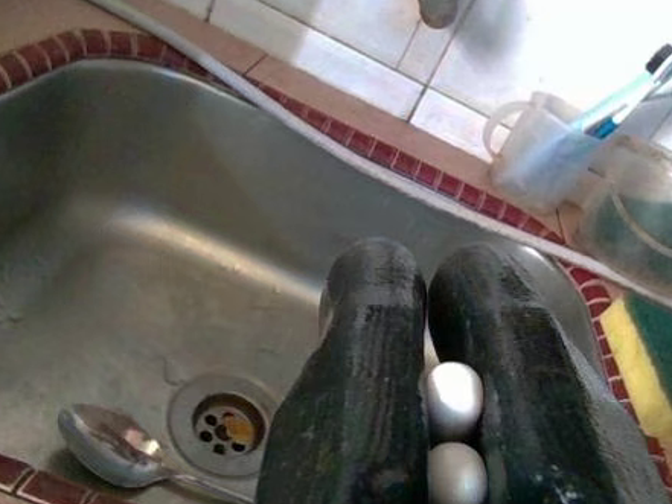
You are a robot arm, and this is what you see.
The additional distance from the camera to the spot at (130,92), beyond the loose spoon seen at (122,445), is 2.7 inches.
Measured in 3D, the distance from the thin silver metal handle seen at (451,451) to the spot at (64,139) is 16.1 inches.
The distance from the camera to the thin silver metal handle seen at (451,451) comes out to 2.5 inches.
